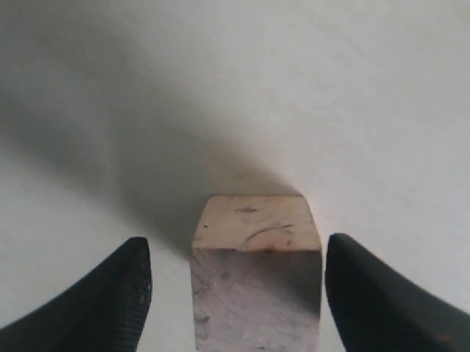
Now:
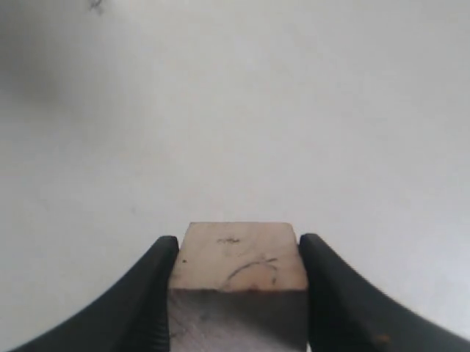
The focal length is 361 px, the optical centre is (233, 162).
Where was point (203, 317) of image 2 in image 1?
on the gripper
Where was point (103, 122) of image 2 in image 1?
[193, 107]
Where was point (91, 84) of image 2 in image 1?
[177, 53]
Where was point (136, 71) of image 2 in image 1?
[242, 30]
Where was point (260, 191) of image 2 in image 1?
[415, 207]
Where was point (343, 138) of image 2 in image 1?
out of view
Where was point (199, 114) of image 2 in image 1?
[333, 95]
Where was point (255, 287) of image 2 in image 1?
on the gripper
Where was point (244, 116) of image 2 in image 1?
[405, 96]
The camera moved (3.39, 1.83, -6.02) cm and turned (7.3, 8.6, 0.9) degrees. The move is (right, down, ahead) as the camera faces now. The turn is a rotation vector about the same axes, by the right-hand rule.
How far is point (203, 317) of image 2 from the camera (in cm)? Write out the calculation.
In image 1: it moves with the camera, so can't triangulate
Depth ≈ 7.2 cm
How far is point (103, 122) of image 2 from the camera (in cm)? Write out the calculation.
In image 1: (193, 107)
Lens distortion: small
Without the rotation = (193, 107) rotated by (-7.3, -8.6, -0.9) degrees = (137, 154)
Disparity in x = 137 - 103 = 34 px
Pixels from centre = 137 - 233 = -96 px
Depth = (focal length * move right - pixels from centre * move ahead) / disparity = (361 * 3.39 - (-96) * (-6.02)) / 34 = (1223.79 - 577.92) / 34 = 645.87 / 34 = 19.0 cm
